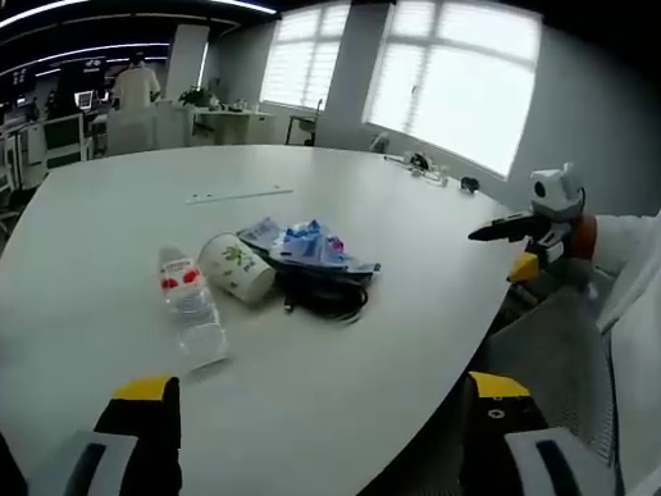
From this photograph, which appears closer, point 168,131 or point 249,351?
point 249,351

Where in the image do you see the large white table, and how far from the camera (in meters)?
[136, 200], 0.487 meters

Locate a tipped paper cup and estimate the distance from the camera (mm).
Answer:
(236, 268), 299 mm

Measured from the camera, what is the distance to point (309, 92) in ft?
11.400

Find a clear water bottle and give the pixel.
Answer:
[190, 304]

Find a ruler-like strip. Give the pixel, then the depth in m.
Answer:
(238,194), 0.623 m

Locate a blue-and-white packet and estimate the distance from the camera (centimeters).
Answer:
(311, 248), 34.4 centimeters

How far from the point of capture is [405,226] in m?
0.686

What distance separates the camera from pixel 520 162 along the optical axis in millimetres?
1796

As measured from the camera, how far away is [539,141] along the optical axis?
161.7cm

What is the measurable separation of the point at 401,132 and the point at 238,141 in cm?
222.2

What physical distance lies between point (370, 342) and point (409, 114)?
2.829m

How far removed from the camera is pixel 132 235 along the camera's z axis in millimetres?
379

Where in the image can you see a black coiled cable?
(326,291)

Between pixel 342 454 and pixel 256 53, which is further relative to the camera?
pixel 256 53

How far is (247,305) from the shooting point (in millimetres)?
320

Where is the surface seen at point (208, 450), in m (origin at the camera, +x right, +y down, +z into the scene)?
(-0.099, 0.164, 0.157)

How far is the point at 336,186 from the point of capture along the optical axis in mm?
847

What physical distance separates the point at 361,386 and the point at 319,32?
14.236 feet

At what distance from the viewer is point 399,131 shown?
2.659m

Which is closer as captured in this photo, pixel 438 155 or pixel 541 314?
pixel 541 314

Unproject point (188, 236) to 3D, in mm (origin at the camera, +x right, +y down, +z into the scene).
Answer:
(-242, -22, 418)

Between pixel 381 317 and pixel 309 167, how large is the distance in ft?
2.542
